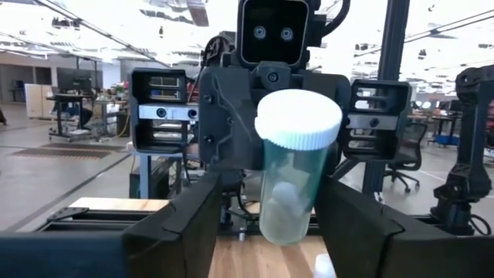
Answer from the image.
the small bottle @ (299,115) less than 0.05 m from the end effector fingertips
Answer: yes
